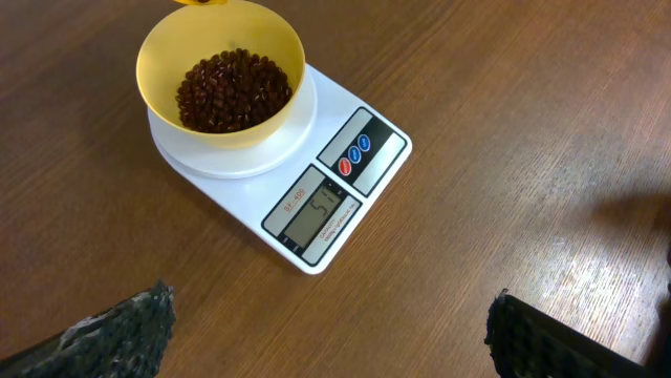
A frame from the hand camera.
Estimate the camera's range to the surface at <324, 253>. Report lengths in cm. No need to be exact. Format: JSON
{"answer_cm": 27}
How far off is the surface at <392, 303> from whoever took this picture? Report lengths in cm. No need to be exact. Format: JSON
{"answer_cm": 28}
What depth would a depth sensor at the camera report for the surface at <598, 100>? Report lengths in cm. No need to be exact. Format: JSON
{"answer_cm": 36}
How distant is the surface at <392, 303> from the surface at <377, 274>? Report lengths in cm. No need to be exact. Format: JSON
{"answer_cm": 3}
what depth is the surface at <423, 61> at
Report lengths in cm. No need to be exact. Format: JSON
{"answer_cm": 36}
Give me the depth of the surface at <252, 242>. Report lengths in cm. No need to be exact. Format: JSON
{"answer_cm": 29}
how far is the surface at <257, 152> from the surface at <598, 100> in real life
Report lengths in cm. No need to be exact. Format: JSON
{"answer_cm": 36}
What's the z-distance of the surface at <377, 274> from the camera? Report lengths in cm. No need to be exact. Format: JSON
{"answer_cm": 29}
